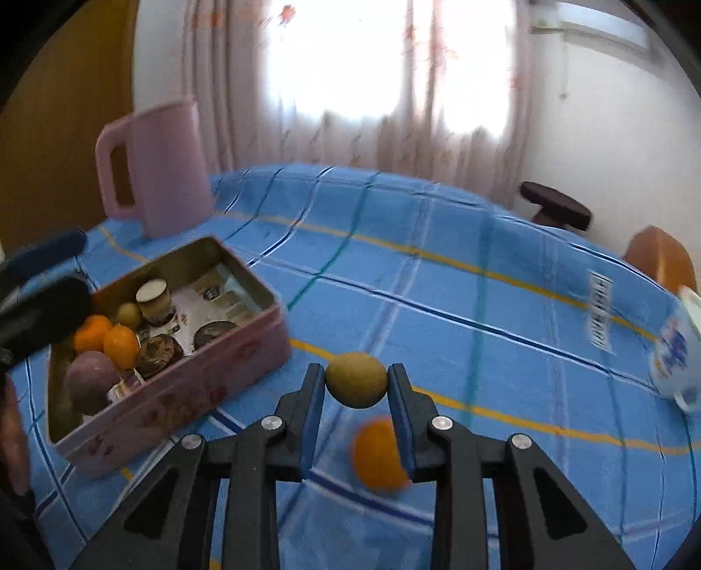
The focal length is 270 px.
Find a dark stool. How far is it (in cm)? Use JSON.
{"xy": [561, 210], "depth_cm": 131.5}
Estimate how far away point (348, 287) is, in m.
0.25
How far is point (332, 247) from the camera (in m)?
0.30
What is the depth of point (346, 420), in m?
0.15
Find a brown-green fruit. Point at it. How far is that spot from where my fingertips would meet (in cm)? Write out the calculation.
Where the fingertips would meet: pixel (355, 376), depth: about 12.9 cm
Brown-green fruit: pixel (356, 379), depth: about 10.8 cm
Ahead = object depth - fingertip depth = 10.8 - 12.9 = -2.1 cm
Right of the fingertips: about 0.0 cm
Down from the fingertips: about -0.5 cm
Total distance = sqrt(ahead^2 + right^2 + down^2) = sqrt((-2.1)^2 + 0.0^2 + (-0.5)^2) = 2.2 cm
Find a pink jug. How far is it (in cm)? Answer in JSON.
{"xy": [174, 198], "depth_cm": 32.0}
